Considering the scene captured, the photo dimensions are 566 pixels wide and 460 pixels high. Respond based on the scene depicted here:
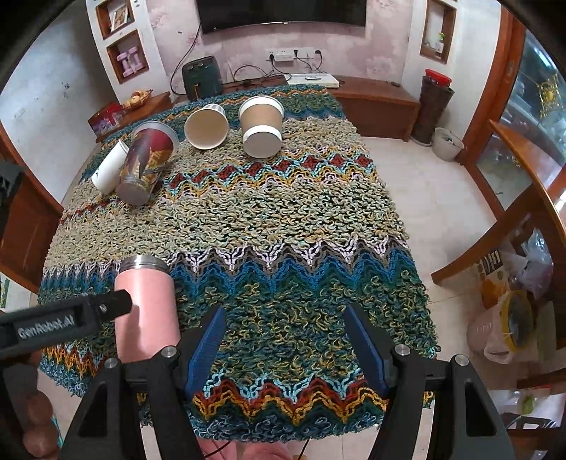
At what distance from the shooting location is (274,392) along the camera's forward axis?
163 millimetres

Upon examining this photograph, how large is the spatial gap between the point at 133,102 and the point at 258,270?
154.5 centimetres

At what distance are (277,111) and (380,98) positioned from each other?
4.124 ft

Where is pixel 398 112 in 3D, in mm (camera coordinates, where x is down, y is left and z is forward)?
(-947, -772, 1143)

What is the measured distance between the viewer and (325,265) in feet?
0.709

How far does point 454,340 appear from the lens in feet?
2.360

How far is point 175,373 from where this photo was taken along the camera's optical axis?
6.1cm

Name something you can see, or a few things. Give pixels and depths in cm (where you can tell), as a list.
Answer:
- wooden chair [512, 226]
- cup [146, 303]: 15.1 cm

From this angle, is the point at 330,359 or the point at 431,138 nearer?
the point at 330,359

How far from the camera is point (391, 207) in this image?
244mm

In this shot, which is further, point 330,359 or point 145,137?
point 145,137

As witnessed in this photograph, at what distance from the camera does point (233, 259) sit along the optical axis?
225 mm

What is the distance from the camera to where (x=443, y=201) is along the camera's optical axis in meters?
1.081

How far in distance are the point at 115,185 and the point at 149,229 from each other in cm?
15.4

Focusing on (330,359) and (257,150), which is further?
(257,150)

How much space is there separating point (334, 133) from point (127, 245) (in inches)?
14.05

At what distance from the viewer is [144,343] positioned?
13.4 cm

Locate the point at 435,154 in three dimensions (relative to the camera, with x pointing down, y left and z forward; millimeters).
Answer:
(-747, -1163, 1292)
